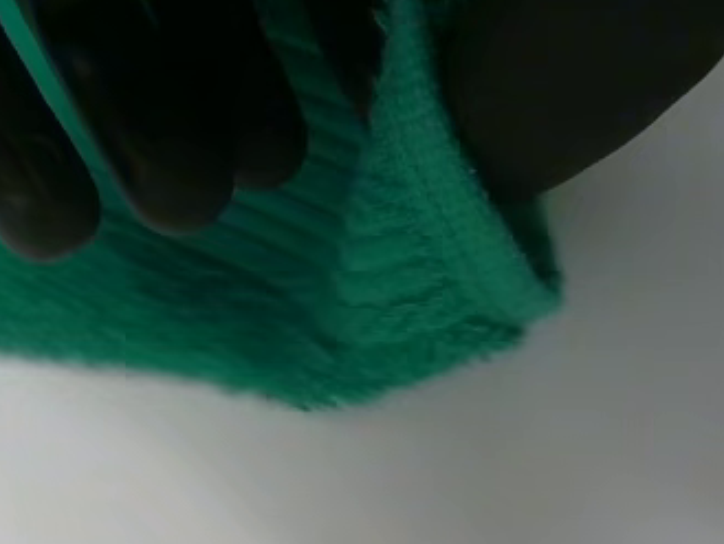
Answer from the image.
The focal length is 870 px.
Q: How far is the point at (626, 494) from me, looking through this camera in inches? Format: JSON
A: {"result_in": 7.1}
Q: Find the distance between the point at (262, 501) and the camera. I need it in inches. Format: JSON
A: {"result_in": 7.7}
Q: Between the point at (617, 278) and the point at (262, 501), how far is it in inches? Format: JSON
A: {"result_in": 3.6}
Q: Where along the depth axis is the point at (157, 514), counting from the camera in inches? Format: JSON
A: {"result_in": 7.9}
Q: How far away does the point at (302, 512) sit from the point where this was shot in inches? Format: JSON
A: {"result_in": 7.6}
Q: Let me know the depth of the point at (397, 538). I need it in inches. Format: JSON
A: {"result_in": 7.4}
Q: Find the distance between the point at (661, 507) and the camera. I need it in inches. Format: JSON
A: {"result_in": 7.0}
